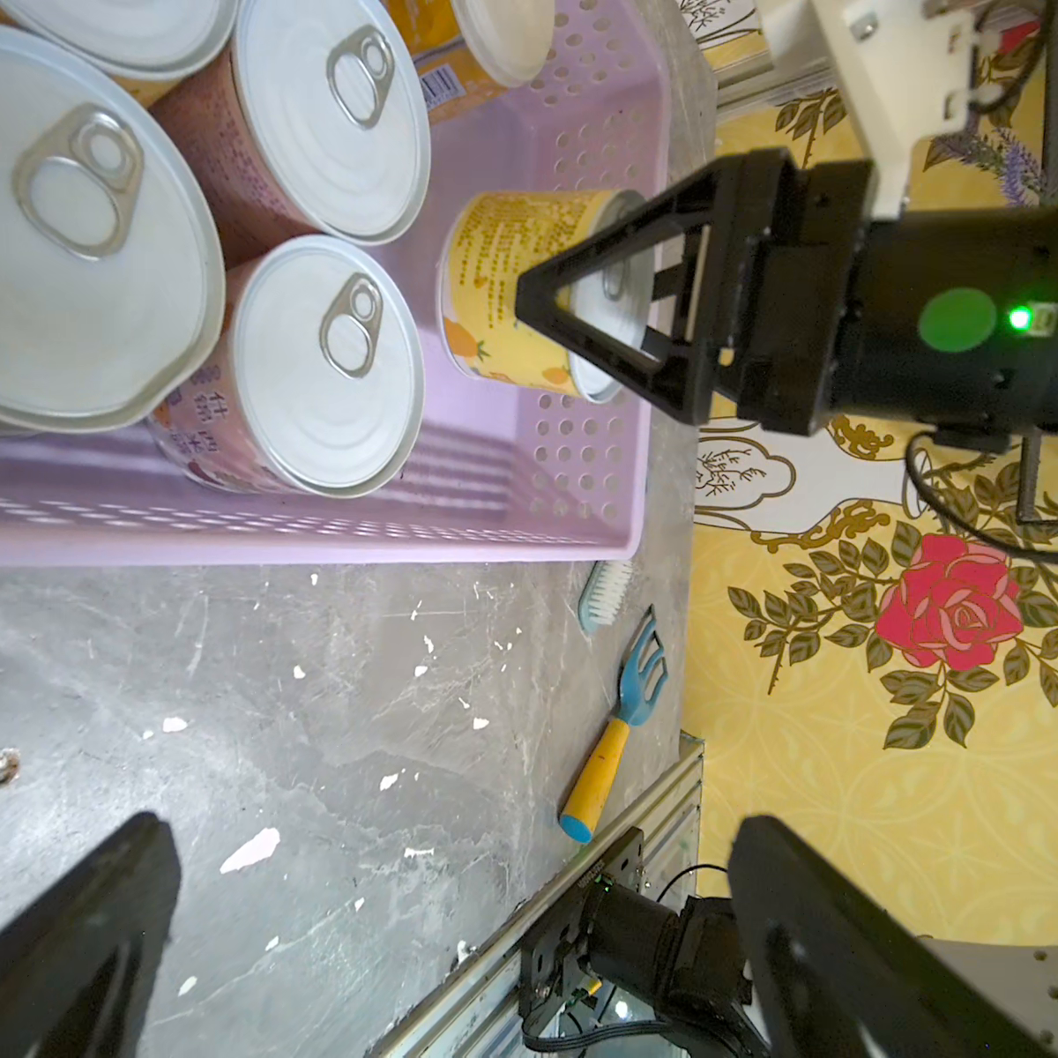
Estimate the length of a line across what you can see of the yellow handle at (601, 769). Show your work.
Actual span ~ 10.2 cm
Opposite edges: (571, 837), (623, 721)
Span in pixels = sqrt((623 - 571)**2 + (837 - 721)**2) = 127 px
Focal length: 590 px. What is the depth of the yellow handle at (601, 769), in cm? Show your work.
Depth = focal length * actual span / span in pixels = 590 * 10.2 / 127 = 47.4 cm
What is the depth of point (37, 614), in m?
0.181
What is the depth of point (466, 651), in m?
0.350
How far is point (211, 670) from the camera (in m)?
0.225
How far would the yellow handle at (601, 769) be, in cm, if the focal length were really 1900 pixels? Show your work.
Depth = focal length * actual span / span in pixels = 1900 * 10.2 / 127 = 152.6 cm
